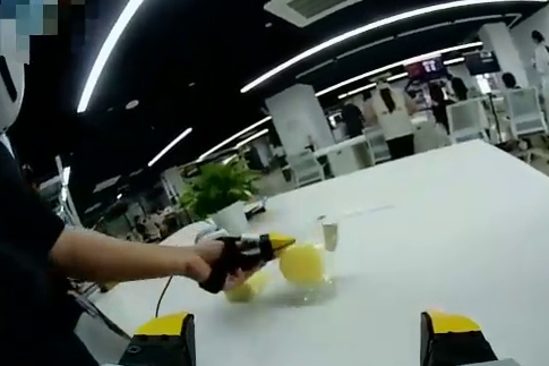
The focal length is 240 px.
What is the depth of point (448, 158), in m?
0.816
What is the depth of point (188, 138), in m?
5.171
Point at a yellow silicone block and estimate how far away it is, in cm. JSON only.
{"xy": [242, 294], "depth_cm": 47.3}
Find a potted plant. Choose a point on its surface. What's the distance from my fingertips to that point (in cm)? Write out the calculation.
Where the fingertips would meet: at (325, 308), depth ≈ 12.8 cm
Potted plant: at (217, 193), depth ≈ 92.4 cm
Ahead = object depth − fingertip depth = 92.4 − 12.8 = 79.6 cm
Right of the fingertips ≈ -36.8 cm
Down from the fingertips ≈ -12.8 cm
Distance = √(ahead² + right² + down²) = √(79.6² + (-36.8)² + (-12.8)²) = 88.6 cm
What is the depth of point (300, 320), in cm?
35.2
